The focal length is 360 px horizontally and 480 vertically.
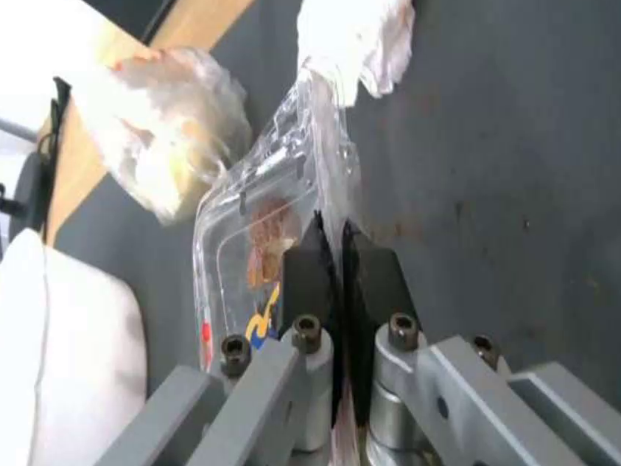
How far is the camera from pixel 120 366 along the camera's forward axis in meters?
0.289

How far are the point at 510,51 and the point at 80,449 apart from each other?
1.059ft

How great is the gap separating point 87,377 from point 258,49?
234mm

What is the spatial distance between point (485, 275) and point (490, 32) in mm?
90

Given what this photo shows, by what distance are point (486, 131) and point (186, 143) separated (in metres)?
0.171

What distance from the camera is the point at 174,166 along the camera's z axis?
0.226m

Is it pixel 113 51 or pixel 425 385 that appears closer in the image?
pixel 425 385

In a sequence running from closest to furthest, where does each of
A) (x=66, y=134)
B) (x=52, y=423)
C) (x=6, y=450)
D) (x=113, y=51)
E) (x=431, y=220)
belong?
(x=431, y=220) < (x=52, y=423) < (x=6, y=450) < (x=113, y=51) < (x=66, y=134)

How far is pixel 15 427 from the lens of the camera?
0.347 metres

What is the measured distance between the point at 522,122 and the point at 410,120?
0.053 m

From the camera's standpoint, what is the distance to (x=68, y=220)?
0.523 metres

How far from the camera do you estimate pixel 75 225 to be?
49.8 cm

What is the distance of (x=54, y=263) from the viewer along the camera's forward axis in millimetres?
292

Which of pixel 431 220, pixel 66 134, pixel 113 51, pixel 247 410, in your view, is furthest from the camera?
pixel 66 134

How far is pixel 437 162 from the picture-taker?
181 millimetres

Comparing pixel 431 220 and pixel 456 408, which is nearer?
pixel 456 408

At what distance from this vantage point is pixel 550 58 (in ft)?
0.520

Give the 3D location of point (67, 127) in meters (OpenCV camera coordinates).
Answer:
(-0.430, -0.139, 0.614)

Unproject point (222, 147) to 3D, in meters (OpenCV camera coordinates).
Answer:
(-0.060, -0.043, 0.240)

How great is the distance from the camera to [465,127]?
6.92 inches

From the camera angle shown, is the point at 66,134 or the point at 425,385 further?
the point at 66,134

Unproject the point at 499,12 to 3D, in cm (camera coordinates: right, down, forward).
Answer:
(9.2, -8.0, 17.5)

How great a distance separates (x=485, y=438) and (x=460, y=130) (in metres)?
0.137
